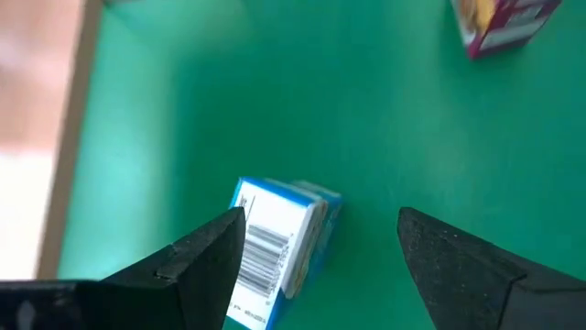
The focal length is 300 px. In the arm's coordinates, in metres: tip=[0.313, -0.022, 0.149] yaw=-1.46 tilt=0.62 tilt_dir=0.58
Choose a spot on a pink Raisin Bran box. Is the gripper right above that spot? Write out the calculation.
Pink Raisin Bran box: at (499, 23)
Going straight down, the gripper lands at: (362, 223)
Offset right in the image ≈ 0.099 m
Offset up in the image ≈ 0.127 m
Image right, in the arm's axes = (cos(yaw), sin(yaw)) = (cos(-1.46), sin(-1.46)) = (0.111, -0.994)
Image up, in the arm's axes = (-sin(yaw), cos(yaw)) = (0.994, 0.111)
Move = offset right · image right + offset up · image up = 0.099 · (0.111, -0.994) + 0.127 · (0.994, 0.111) = (0.137, -0.084) m
New position = tip + move = (0.313, -0.022) + (0.137, -0.084) = (0.450, -0.106) m
Length of the move = √(0.137² + (-0.084)²) = 0.161 m
Lined up (within 0.02 m)? 0.161 ≥ 0.02, so no
